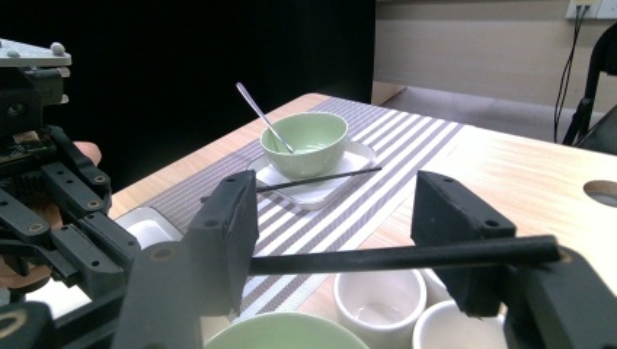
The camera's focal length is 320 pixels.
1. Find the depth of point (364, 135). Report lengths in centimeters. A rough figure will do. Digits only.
53
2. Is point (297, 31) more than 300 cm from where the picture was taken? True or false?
False
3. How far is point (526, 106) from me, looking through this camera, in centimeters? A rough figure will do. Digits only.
174
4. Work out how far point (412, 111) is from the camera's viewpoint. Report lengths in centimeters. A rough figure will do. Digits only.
195
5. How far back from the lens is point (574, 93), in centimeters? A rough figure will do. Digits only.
127
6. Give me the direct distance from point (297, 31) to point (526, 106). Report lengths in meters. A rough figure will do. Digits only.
1.41
